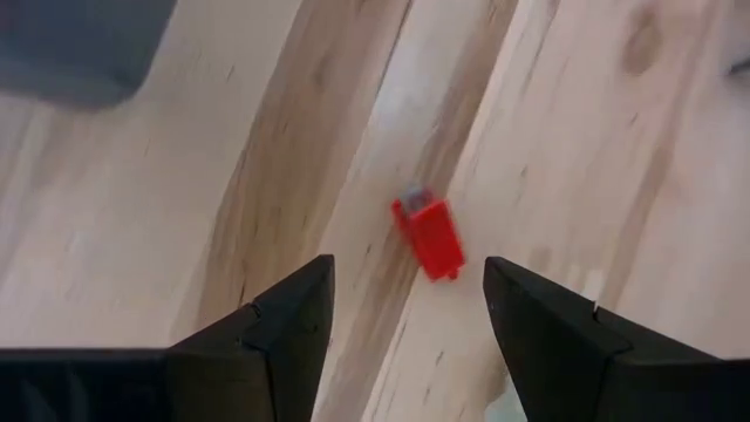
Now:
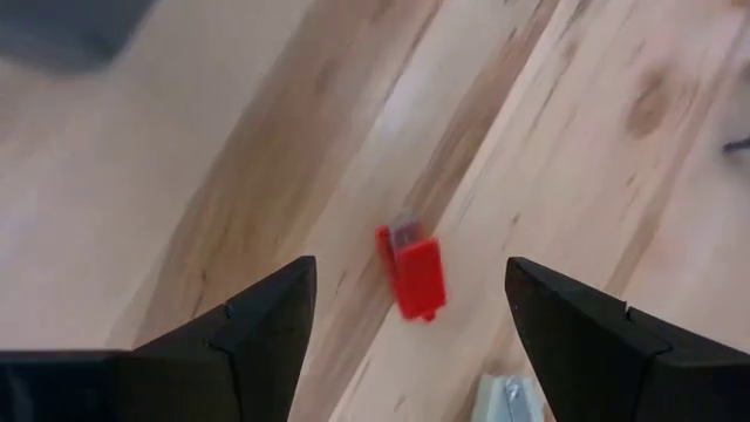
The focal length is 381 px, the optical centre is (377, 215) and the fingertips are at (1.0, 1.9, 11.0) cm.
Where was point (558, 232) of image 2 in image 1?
[569, 177]
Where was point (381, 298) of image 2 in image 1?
[407, 262]
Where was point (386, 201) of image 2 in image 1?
[397, 172]
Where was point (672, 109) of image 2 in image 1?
[668, 40]
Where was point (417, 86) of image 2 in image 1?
[410, 61]
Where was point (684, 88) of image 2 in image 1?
[679, 17]
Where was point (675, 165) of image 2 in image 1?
[680, 96]
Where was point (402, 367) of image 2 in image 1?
[436, 325]
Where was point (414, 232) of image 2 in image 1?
[425, 199]
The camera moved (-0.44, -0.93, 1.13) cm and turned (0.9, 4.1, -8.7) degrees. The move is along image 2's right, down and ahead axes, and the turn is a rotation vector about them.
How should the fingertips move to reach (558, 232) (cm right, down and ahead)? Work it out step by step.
Same point in image 1: (569, 177)
Lens distortion: small
With the camera's turn undone = (569, 177) rotated by (-0.9, -4.1, 8.7) degrees = (539, 211)
Shift in y = 211 − 232 = -21 px
Pixels from centre = 211 − 215 = -4 px
Depth = (focal length × move down − pixels from centre × move ahead) / shift = (381 × (-0.93) − (-4) × 1.13) / (-21) = (-354.33 − (-4.52)) / (-21) = -349.81 / (-21) = 16.7 cm
Right of the camera = (x − centre x) × depth / focal length = (558 − 377) × 16.7 / 381 = 7.9 cm
Down from the camera = (y − centre y) × depth / focal length = (232 − 215) × 16.7 / 381 = 0.7 cm
Offset = (right, down, depth) − fingertips = (7.9, 0.7, 16.7) − (1.0, 1.9, 11.0) = (6.9, -1.2, 5.7) cm
Is that point where the fingertips would close? no
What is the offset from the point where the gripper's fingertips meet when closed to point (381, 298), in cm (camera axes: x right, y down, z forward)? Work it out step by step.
Same point in image 1: (407, 262)
Lens distortion: small
With the camera's turn undone = (407, 262) rotated by (-0.9, -4.1, 8.7) degrees = (372, 270)
Shift in y = 270 − 298 = -28 px
Pixels from centre = 270 − 215 = 55 px
Depth = (focal length × move down − pixels from centre × move ahead) / shift = (381 × (-0.93) − 55 × 1.13) / (-28) = (-354.33 − 62.15) / (-28) = -416.48 / (-28) = 14.9 cm
Right of the camera = (x − centre x) × depth / focal length = (381 − 377) × 14.9 / 381 = 0.2 cm
Down from the camera = (y − centre y) × depth / focal length = (298 − 215) × 14.9 / 381 = 3.2 cm
Offset = (right, down, depth) − fingertips = (0.2, 3.2, 14.9) − (1.0, 1.9, 11.0) = (-0.8, 1.3, 3.9) cm
Is that point where the fingertips would close? no
